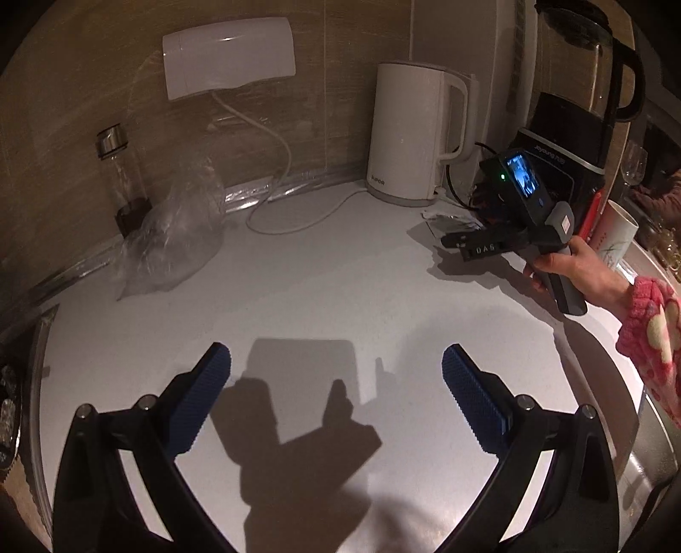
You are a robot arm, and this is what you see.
i need the depth for the surface at (x=450, y=104)
Round it. Tell me briefly. -> Maybe 31 cm.
What's the camera depth reading for the surface at (x=407, y=483)? Round it. Answer in a sentence. -> The surface at (x=407, y=483) sits about 15 cm away.
How far does the camera sit from the surface at (x=258, y=322)? Round it. Tell me briefly. -> About 27 cm from the camera.
Distance of the surface at (x=129, y=378) from the lens? Round it. Tell me briefly. -> Estimated at 20 cm.
Distance of the surface at (x=407, y=483) relative to the surface at (x=547, y=163)? Round it. Tell me briefly. -> Close to 43 cm.
Checking: how far is the surface at (x=173, y=232) from my camera right now? Round it. Tell me briefly. -> Around 28 cm.
How far away from the viewer does the surface at (x=227, y=318) sit? Round it. Tell me briefly. -> Maybe 27 cm.
